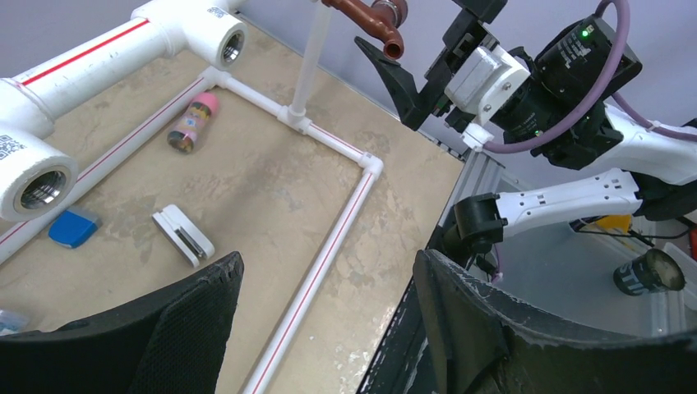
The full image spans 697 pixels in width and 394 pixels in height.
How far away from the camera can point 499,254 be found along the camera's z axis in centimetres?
69.2

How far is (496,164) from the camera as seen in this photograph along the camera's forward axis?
857mm

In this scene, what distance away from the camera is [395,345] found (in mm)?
560

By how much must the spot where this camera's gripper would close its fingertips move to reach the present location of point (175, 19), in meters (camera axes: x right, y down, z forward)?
(-0.109, -0.144, 0.081)

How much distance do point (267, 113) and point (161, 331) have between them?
0.688 m

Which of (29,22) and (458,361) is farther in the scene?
(29,22)

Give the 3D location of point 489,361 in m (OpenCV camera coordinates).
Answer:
(0.032, 0.038, 0.084)

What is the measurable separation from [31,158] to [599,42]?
1.232ft

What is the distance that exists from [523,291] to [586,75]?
50.1cm

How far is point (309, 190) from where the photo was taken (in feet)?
2.178

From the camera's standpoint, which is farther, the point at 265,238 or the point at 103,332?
the point at 265,238

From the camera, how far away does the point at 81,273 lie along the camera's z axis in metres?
0.480

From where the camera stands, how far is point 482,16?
10.75 inches

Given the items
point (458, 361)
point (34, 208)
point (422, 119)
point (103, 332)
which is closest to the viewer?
point (103, 332)

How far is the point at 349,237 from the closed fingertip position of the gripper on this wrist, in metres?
0.492

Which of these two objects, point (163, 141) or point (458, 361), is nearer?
point (458, 361)

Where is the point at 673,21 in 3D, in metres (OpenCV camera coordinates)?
(0.489, -0.273, 0.536)

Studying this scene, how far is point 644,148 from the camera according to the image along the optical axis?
39.8 centimetres

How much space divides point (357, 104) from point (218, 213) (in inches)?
16.38

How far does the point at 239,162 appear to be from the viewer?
646 millimetres

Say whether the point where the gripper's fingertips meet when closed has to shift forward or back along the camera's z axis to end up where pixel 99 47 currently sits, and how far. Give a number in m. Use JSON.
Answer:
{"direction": "forward", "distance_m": 0.050}

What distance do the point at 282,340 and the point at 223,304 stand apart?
1.389 ft

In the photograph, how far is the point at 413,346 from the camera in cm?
56.6

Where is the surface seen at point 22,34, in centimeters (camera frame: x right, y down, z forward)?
(-51.9, -25.9, 54.9)

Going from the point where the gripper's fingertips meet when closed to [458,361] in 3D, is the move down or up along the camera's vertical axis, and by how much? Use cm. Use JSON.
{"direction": "down", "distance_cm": 2.4}

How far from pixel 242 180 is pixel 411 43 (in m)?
0.459

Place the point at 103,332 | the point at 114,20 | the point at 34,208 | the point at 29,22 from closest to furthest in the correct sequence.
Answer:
1. the point at 103,332
2. the point at 34,208
3. the point at 29,22
4. the point at 114,20
